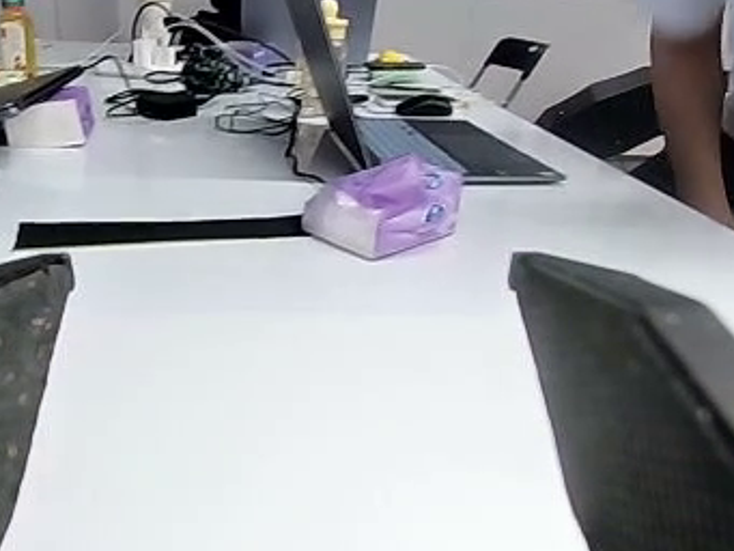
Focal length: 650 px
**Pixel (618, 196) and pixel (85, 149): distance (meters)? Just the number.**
0.673

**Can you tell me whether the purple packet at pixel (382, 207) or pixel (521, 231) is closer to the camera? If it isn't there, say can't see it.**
purple packet at pixel (382, 207)

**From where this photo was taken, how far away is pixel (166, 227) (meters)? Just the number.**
0.595

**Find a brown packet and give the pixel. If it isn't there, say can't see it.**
can't see it

